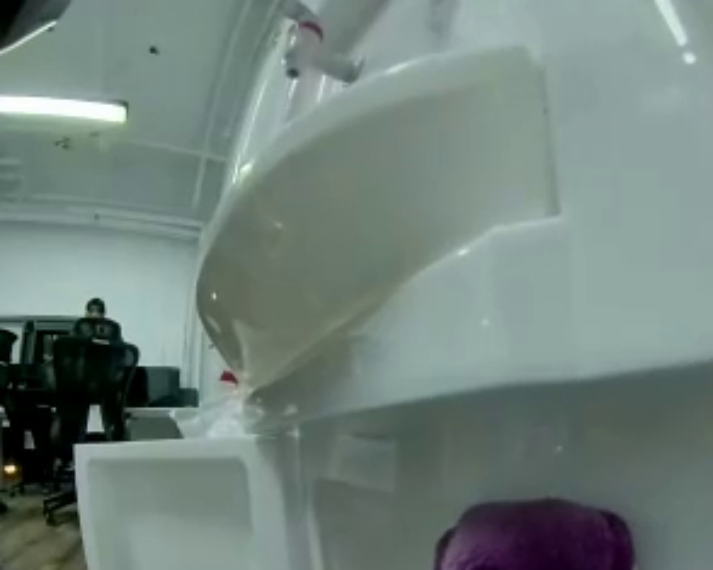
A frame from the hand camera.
<question>Need to know the nearer one: pixel (323, 559) or pixel (204, 520).</question>
<answer>pixel (323, 559)</answer>
<question>How do pixel (326, 561) and pixel (605, 522) compare, which is closer to the camera?</question>
<answer>pixel (605, 522)</answer>
<question>What depth would a depth sensor at the camera report for pixel (280, 500)?</question>
<answer>24.6 centimetres</answer>
<question>I'm checking: pixel (282, 513) further than 50 centimetres from the camera? (yes/no)</question>
<answer>no</answer>
<question>From this vantage point, how far off is pixel (204, 200)?</question>
<answer>443.9 centimetres</answer>
